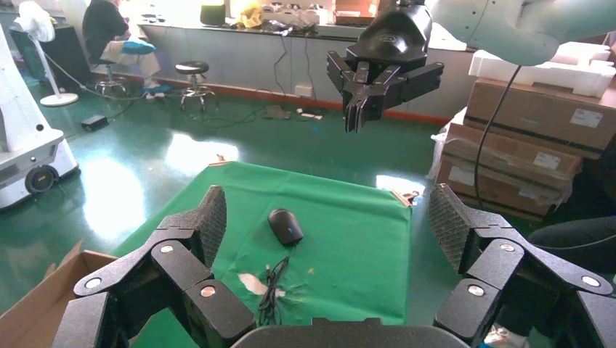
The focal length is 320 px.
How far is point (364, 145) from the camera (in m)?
2.539
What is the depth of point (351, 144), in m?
2.531
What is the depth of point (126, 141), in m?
2.450
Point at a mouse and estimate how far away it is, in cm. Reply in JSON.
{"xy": [285, 225], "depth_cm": 66.6}
